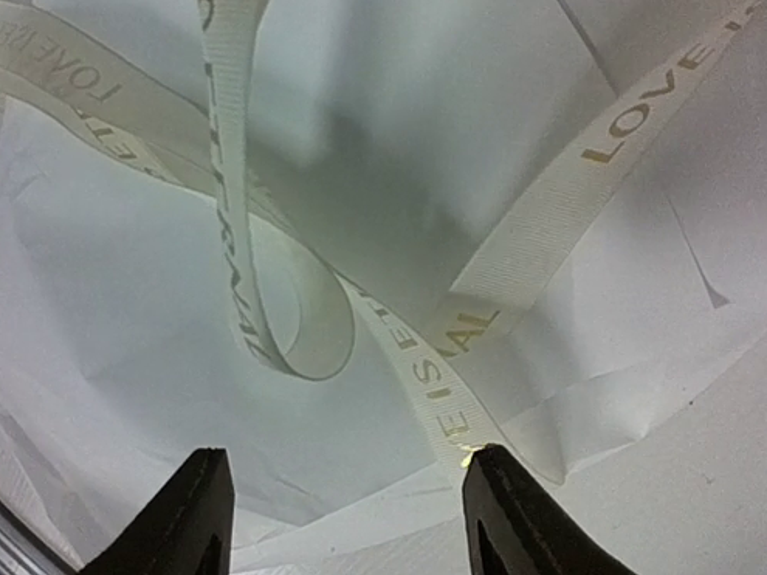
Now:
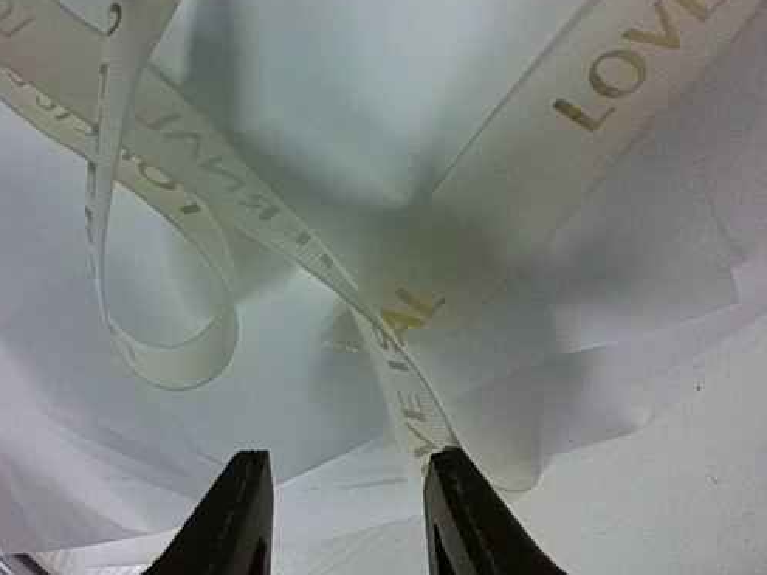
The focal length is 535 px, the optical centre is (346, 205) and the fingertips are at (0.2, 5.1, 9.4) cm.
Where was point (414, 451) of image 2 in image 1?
[457, 463]
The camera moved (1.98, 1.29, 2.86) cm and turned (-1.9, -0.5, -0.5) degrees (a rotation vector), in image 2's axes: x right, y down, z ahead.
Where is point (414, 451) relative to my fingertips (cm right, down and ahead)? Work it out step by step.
In image 1: (457, 463)
Lens distortion: too large to triangulate
Estimated depth ~ 12.7 cm
Right of the camera ~ 1.7 cm
Down from the camera ~ 6.3 cm
From the fingertips = (right, down, depth) - fingertips = (1.7, 6.3, 12.7) - (0.2, 5.1, 9.4) = (1.5, 1.2, 3.3) cm
Would closing now pinch that exact spot? no
